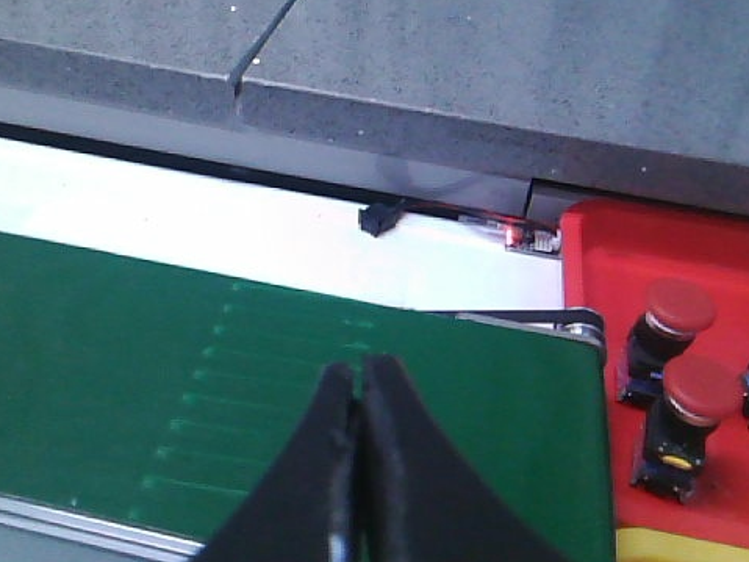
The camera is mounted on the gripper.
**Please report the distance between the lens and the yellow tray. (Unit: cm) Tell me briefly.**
Depth: 36 cm.

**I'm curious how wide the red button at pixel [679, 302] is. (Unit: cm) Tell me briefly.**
About 3 cm, judging by the image.

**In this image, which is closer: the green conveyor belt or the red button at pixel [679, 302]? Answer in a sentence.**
The green conveyor belt is the nearer one.

